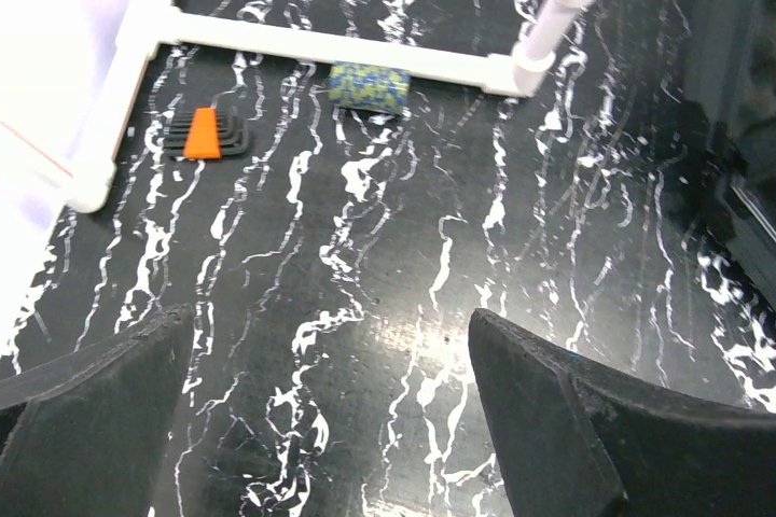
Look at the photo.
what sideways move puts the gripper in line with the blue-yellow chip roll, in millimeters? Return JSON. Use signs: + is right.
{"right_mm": 31}
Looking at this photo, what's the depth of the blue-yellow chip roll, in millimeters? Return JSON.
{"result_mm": 403}
